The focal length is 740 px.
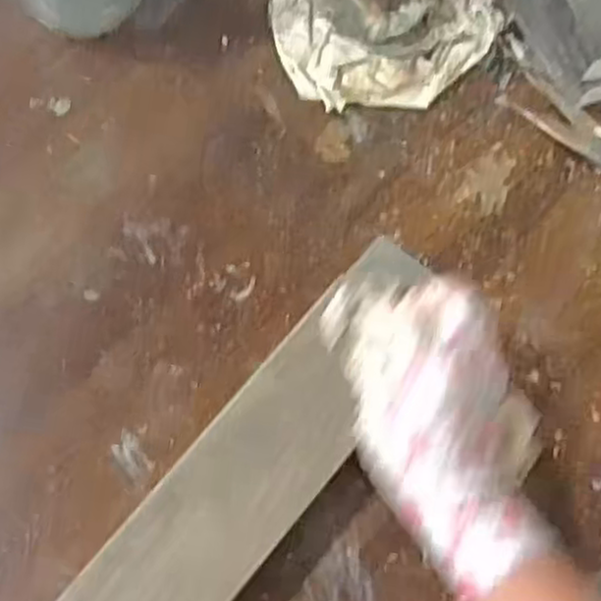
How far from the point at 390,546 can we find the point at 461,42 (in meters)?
0.350

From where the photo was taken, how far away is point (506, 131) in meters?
0.552

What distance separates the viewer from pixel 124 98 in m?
0.516

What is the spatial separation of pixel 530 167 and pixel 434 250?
96 mm

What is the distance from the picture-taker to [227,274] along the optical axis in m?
0.485

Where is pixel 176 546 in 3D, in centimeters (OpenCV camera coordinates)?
(-6.9, 13.7, 39.5)

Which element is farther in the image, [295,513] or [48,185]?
[48,185]

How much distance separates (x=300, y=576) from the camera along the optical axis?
42.7cm

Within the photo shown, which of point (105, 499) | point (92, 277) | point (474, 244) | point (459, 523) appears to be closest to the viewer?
point (459, 523)

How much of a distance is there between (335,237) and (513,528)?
0.216m

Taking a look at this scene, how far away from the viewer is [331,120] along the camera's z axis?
0.532 metres

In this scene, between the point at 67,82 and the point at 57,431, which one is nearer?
the point at 57,431

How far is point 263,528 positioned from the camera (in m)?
0.407

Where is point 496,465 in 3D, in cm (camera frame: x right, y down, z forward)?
(10.5, 9.1, 41.6)

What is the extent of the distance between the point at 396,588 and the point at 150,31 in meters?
0.413

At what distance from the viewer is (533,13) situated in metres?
0.567

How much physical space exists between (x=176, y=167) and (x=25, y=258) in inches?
4.73

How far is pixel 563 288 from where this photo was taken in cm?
52.1

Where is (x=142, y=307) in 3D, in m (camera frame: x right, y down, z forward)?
(-0.103, 0.005, 0.468)

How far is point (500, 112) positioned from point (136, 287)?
284 mm

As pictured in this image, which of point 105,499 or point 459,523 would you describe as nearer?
point 459,523

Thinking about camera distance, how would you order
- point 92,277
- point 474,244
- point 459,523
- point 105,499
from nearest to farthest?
point 459,523 → point 105,499 → point 92,277 → point 474,244

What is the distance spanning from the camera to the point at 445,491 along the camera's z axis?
1.274 feet
